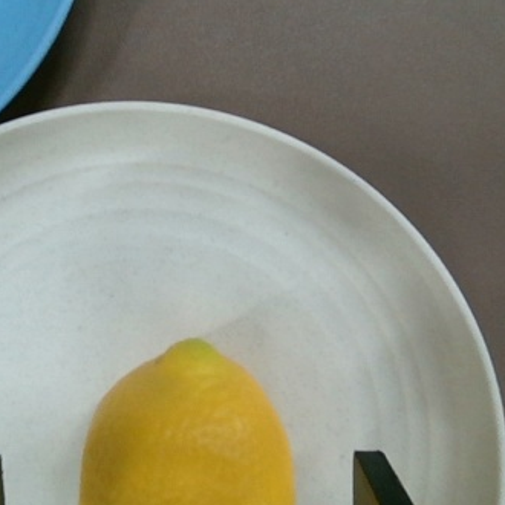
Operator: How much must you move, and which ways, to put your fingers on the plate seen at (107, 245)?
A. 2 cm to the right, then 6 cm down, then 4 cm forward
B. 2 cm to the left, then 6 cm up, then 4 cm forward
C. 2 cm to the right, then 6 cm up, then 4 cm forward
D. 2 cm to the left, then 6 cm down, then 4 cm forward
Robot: B.
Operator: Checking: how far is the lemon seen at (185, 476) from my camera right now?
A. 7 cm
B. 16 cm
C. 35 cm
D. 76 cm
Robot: B.
